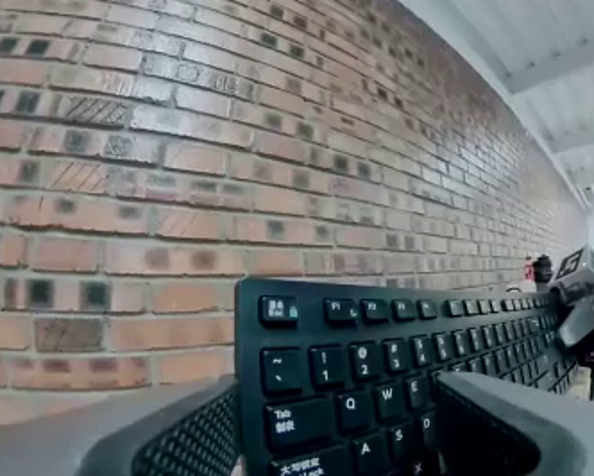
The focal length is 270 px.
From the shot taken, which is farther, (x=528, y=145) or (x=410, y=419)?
(x=528, y=145)

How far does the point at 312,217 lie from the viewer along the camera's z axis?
590 millimetres

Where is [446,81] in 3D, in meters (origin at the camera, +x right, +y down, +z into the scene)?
(0.684, -0.763, 1.060)

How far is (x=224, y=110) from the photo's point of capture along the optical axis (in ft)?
1.74

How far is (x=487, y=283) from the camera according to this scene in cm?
95.7

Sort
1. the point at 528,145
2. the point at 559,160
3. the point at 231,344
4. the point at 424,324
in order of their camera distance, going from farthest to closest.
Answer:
the point at 559,160, the point at 528,145, the point at 231,344, the point at 424,324

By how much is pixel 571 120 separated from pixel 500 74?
4.691ft

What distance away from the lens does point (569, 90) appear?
1.63 m

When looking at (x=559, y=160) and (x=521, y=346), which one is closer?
(x=521, y=346)

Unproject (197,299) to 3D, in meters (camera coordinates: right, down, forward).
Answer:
(-0.173, 0.105, 0.457)

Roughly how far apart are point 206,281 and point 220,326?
0.08m

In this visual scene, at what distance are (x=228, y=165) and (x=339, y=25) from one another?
64.5 centimetres

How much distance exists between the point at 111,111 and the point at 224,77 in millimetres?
238

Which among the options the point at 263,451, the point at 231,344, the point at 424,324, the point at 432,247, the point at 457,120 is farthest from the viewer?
the point at 457,120

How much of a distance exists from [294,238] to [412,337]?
458 mm

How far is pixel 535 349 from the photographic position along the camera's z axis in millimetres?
140

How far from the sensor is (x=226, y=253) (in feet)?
1.62

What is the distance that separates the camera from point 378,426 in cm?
9.1

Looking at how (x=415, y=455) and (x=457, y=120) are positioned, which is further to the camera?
(x=457, y=120)

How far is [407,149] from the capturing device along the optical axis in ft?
2.63

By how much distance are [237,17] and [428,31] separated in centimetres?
108.7

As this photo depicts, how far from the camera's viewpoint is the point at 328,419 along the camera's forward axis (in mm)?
87

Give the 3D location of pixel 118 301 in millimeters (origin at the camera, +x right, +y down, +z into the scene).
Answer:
(-286, 98, 398)
